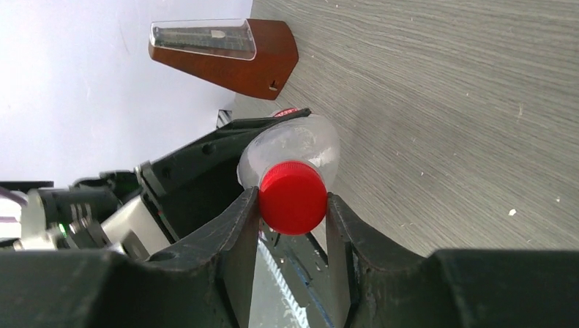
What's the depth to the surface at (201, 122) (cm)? 79.1
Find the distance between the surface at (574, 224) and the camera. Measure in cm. 18.9
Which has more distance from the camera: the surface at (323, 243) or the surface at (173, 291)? surface at (323, 243)
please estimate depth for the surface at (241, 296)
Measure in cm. 10.0
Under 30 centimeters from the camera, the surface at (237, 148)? Yep
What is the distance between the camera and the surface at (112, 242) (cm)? 18.5
